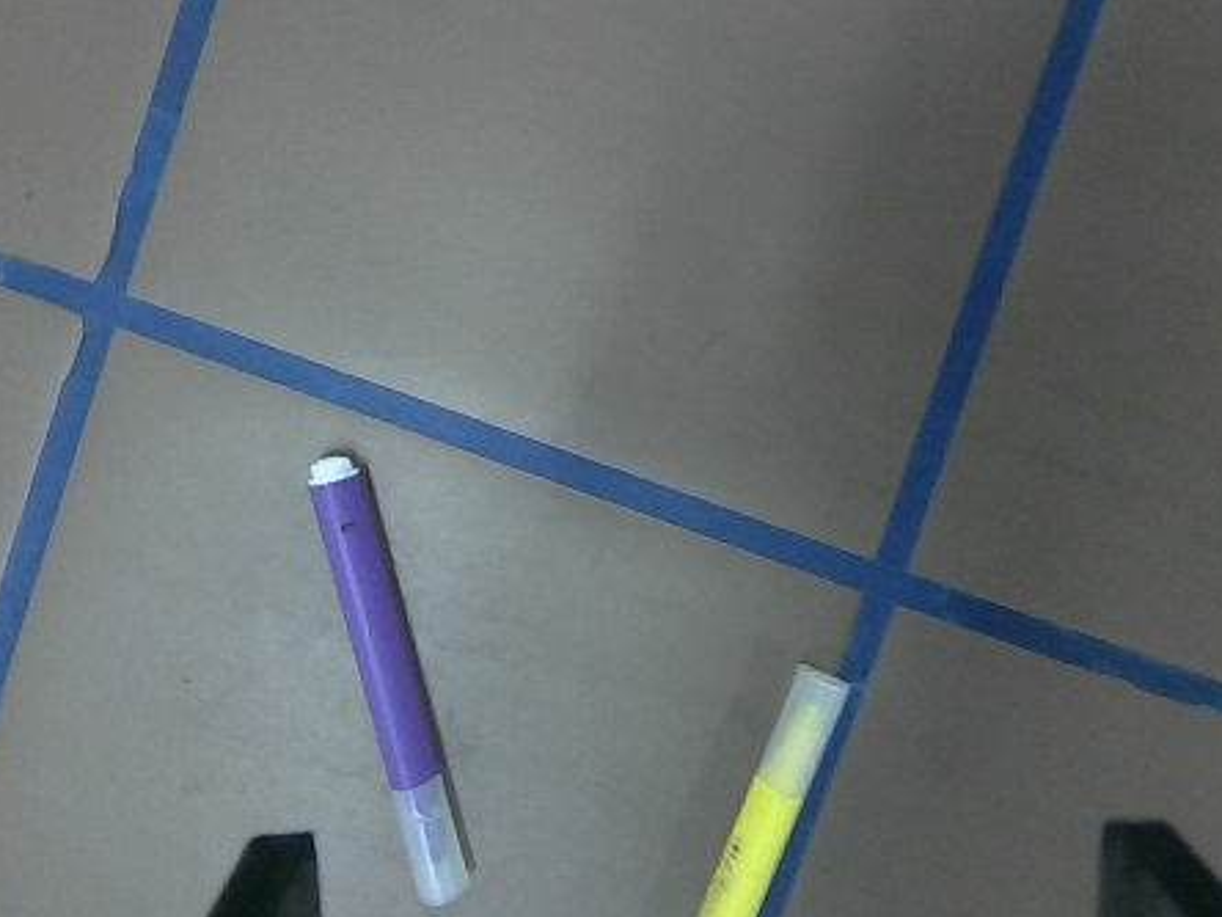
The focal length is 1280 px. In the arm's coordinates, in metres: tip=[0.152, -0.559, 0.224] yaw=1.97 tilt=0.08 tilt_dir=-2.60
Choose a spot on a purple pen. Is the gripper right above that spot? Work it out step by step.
Purple pen: pixel (339, 491)
Spot straight below the gripper: (659, 566)
Gap right in the image ≈ -0.091 m
Gap up in the image ≈ 0.025 m
Image right, in the arm's axes = (cos(yaw), sin(yaw)) = (cos(1.97), sin(1.97)) = (-0.389, 0.921)
Image up, in the arm's axes = (-sin(yaw), cos(yaw)) = (-0.921, -0.389)
Move = gap right * image right + gap up * image up = -0.091 * (-0.389, 0.921) + 0.025 * (-0.921, -0.389) = (0.012, -0.094) m
Goal = tip + move = (0.152, -0.559) + (0.012, -0.094) = (0.164, -0.653) m
Distance to move = sqrt(0.012^2 + (-0.094)^2) = 0.095 m
Lined up (within 0.02 m)? 0.095 >= 0.02, so no
